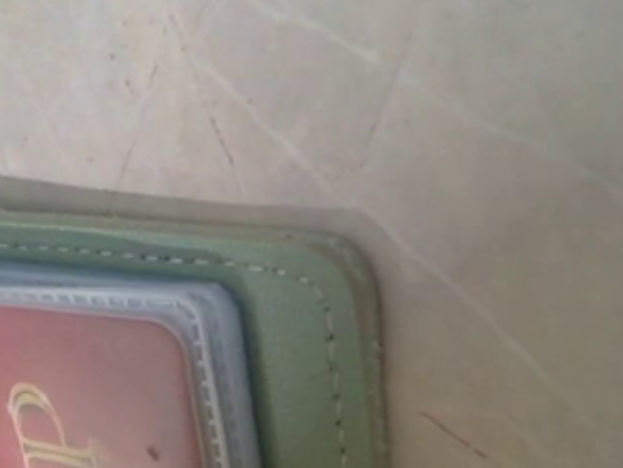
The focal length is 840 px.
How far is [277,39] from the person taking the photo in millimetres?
69

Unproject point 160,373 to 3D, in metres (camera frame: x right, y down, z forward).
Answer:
(-0.014, 0.013, 0.077)

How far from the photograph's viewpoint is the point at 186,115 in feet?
0.25

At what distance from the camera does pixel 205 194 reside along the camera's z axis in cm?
7.8

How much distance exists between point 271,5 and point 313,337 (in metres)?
0.03

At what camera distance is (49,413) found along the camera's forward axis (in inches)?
3.39

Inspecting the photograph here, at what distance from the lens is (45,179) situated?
89mm

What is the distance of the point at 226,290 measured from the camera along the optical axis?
0.250 feet

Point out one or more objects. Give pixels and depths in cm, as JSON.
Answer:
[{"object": "card holder", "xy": [315, 358], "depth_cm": 7.4}, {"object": "red card", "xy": [37, 464], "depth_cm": 9.0}]

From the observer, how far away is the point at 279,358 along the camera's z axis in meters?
0.08

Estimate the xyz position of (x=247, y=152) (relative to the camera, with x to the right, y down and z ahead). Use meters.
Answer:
(-0.006, -0.007, 0.074)

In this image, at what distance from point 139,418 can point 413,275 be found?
3.1 centimetres

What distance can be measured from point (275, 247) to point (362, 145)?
1.2 centimetres

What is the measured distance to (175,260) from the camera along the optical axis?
8.0cm

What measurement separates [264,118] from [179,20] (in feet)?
0.04
